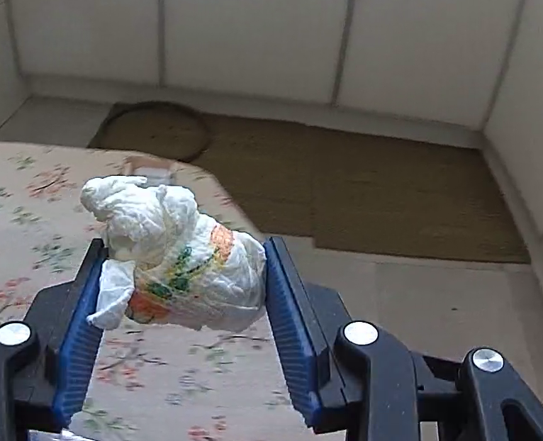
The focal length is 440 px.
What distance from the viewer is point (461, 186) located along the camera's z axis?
95.6 cm

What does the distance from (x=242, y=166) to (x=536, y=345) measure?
2.290 ft

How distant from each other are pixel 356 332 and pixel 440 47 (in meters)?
0.938

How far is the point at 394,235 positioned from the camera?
0.826 m

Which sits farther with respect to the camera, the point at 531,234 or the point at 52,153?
the point at 531,234

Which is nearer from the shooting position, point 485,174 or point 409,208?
point 409,208

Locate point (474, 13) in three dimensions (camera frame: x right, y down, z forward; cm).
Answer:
(46.0, -41.2, 79.5)

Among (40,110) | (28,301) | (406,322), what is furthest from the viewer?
(40,110)

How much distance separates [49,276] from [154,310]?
290 mm

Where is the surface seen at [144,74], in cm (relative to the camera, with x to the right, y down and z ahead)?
(-29.1, -33.6, 94.1)

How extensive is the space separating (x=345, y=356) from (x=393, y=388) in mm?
13

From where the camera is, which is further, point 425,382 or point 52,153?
point 52,153

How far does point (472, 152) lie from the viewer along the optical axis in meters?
1.061

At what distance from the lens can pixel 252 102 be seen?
3.274 feet

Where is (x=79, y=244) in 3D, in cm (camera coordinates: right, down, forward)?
(-17.3, 2.6, 37.2)

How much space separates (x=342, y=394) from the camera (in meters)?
0.075

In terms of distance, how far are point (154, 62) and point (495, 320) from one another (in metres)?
0.888

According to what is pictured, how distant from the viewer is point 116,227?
0.338 ft

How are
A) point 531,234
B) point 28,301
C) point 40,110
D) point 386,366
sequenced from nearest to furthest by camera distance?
1. point 386,366
2. point 28,301
3. point 531,234
4. point 40,110

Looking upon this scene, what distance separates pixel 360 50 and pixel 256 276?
2.869ft

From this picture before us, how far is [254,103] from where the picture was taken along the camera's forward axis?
0.998 meters

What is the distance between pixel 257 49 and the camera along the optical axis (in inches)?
34.97

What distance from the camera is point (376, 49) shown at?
87.3 cm
